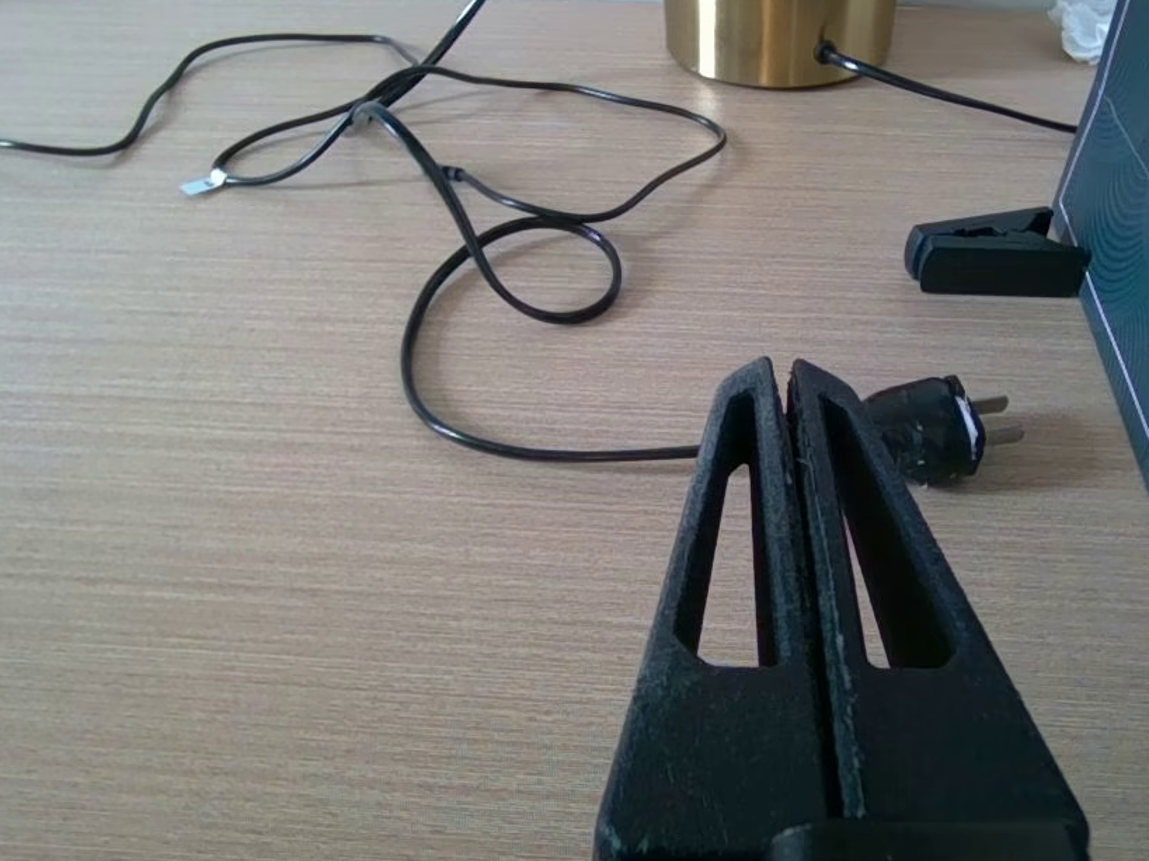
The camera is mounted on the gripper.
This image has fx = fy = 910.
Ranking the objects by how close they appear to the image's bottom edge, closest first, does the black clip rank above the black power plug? no
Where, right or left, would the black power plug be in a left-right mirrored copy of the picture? left
